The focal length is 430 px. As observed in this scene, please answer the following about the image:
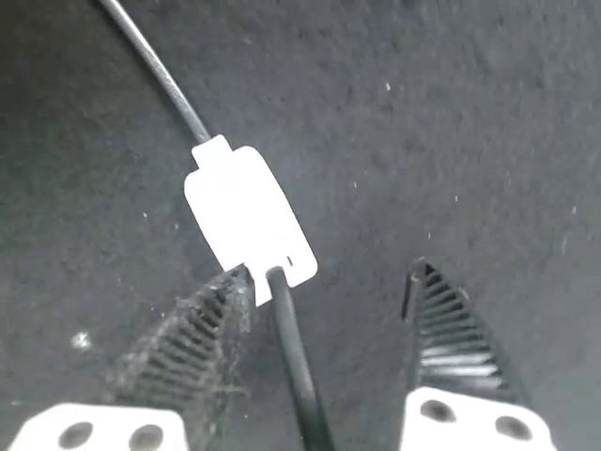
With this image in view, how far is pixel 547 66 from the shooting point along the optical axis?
175mm

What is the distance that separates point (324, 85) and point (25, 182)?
0.333ft

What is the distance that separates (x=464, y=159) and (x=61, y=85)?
0.487 ft

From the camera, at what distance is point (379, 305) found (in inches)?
7.30

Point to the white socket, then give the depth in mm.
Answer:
(246, 221), 128 mm

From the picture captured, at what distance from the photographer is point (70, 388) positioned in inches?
6.05

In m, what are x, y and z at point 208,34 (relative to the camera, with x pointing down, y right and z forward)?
(-0.058, -0.027, 0.135)

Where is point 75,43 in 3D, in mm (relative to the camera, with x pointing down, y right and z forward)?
(-51, -64, 125)

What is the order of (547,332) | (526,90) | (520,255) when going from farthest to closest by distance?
1. (547,332)
2. (520,255)
3. (526,90)

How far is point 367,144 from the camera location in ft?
0.531

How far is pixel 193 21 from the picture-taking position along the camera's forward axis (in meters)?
0.133

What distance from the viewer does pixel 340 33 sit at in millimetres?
146

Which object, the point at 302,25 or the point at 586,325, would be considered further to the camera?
the point at 586,325

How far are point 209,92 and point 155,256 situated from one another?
59 millimetres

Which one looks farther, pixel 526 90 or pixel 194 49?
pixel 526 90

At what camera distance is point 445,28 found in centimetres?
15.7

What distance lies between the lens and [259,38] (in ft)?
0.459
